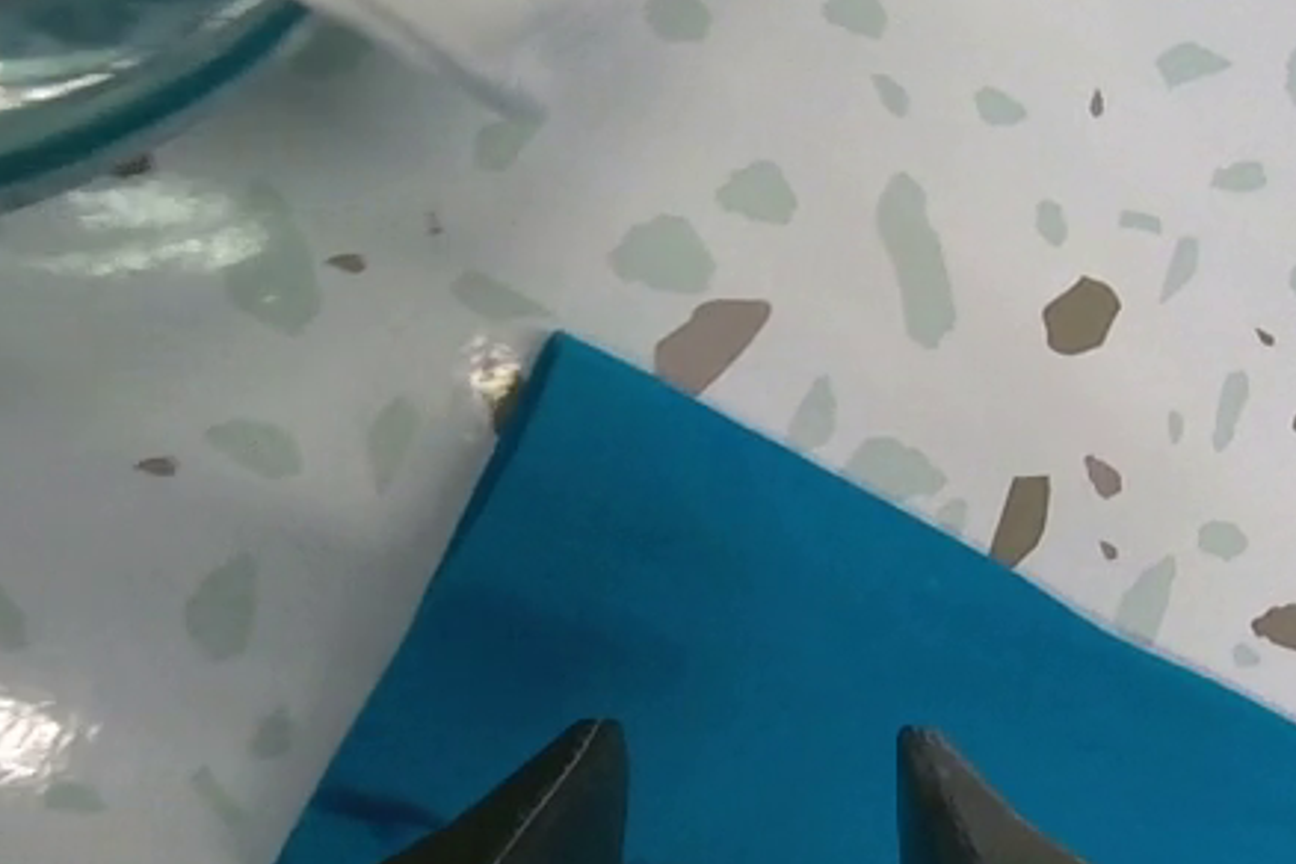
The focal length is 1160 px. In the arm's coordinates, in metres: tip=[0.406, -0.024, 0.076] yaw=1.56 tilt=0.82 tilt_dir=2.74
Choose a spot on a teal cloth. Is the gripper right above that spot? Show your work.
Teal cloth: at (655, 569)
Going straight down, the gripper lands at: (639, 662)
Offset right in the image ≈ 0.004 m
Offset up in the image ≈ 0.017 m
Image right, in the arm's axes = (cos(yaw), sin(yaw)) = (cos(1.56), sin(1.56)) = (0.011, 1.000)
Image up, in the arm's axes = (-sin(yaw), cos(yaw)) = (-1.000, 0.011)
Move = offset right × image right + offset up × image up = 0.004 × (0.011, 1.000) + 0.017 × (-1.000, 0.011) = (-0.017, 0.004) m
New position = tip + move = (0.406, -0.024) + (-0.017, 0.004) = (0.389, -0.020) m
Distance to move = √((-0.017)² + 0.004²) = 0.017 m
Lined up (within 0.02 m)? 0.017 < 0.02, so yes
